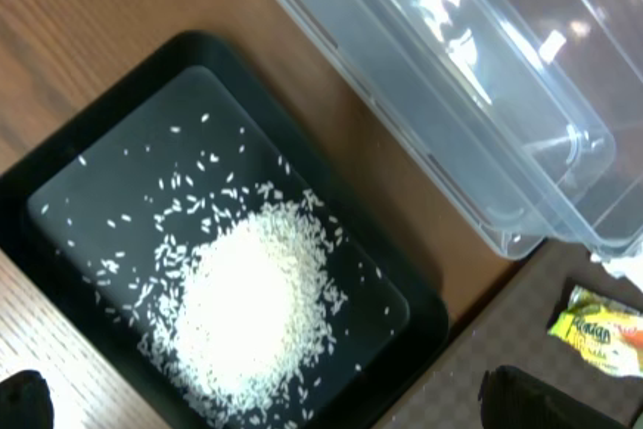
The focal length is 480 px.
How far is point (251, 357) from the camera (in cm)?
34.0
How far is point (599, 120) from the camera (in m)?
0.371
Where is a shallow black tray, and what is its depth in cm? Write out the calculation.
Location: (87, 174)
Edges: (82, 112), (374, 420)
Apparent size = √((374 − 82)² + (420 − 112)²) = 424 px
Real size ≈ 29.1 cm
Depth = focal length × real size / apparent size = 480 × 29.1 / 424 = 32.9 cm
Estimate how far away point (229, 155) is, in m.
0.341
